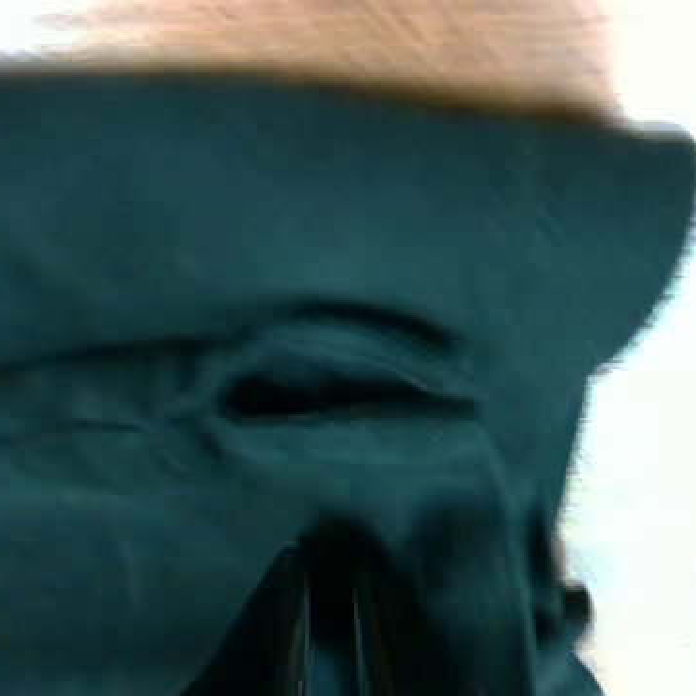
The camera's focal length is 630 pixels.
Query: How far do I shift left or right to line up with the garment @ 167,321? Answer in inches.
Result: 1.0 inches left
Query: how far forward along the approach axis is the garment @ 167,321 relative to the finger tips
Answer in inches.
Result: 0.4 inches
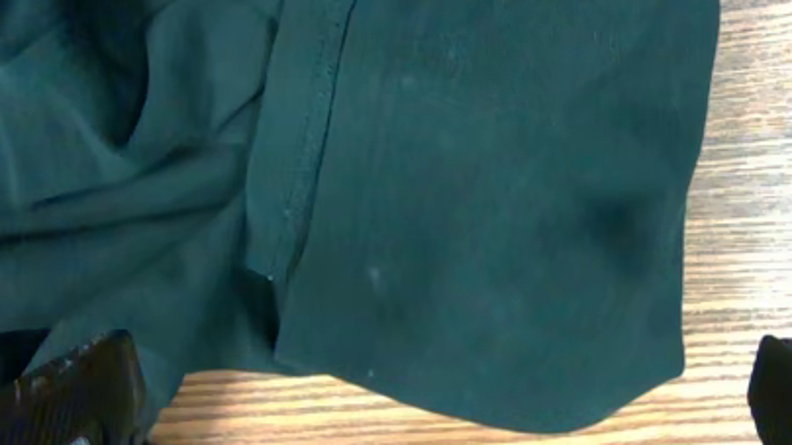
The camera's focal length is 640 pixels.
Query: How far do I shift left or right to line up with the dark garment @ 306,153? Answer in inches.
Result: 1.8 inches left
Query: how far forward along the approach axis is the dark garment @ 306,153 relative to the finger tips
Answer in inches.
Result: 3.9 inches
